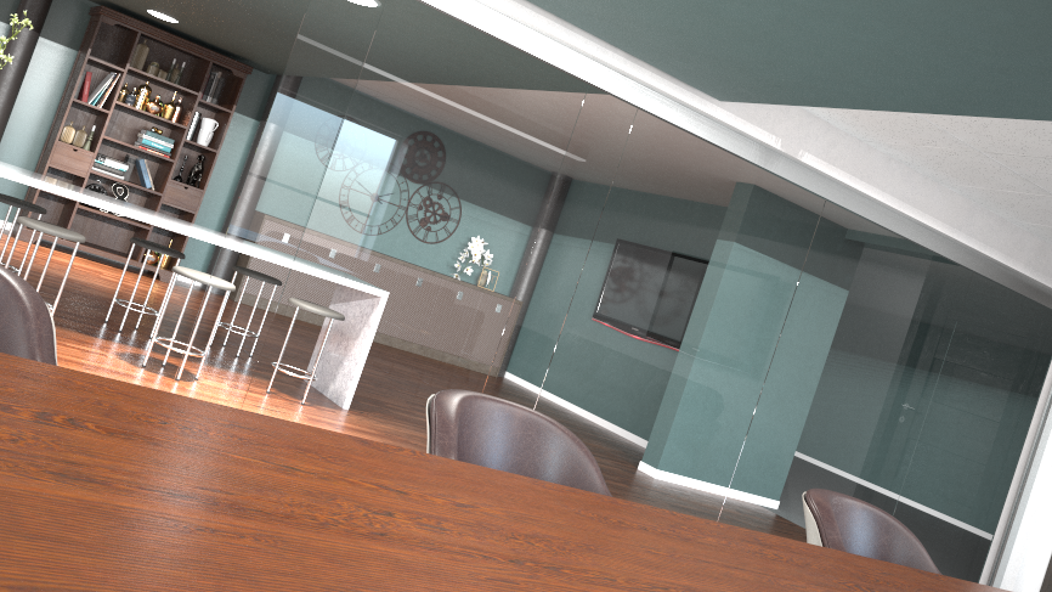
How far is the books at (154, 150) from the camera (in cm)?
917.3
